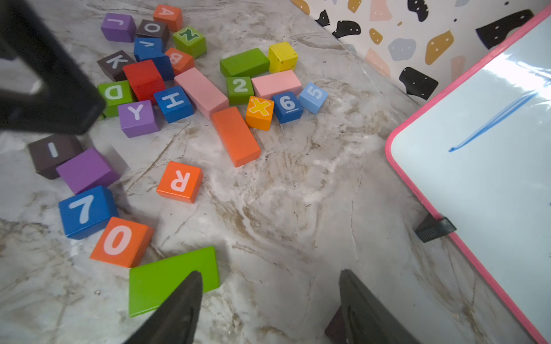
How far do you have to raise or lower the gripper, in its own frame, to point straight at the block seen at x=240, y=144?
up 2.2 centimeters
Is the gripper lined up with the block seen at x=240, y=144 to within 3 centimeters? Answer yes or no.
no
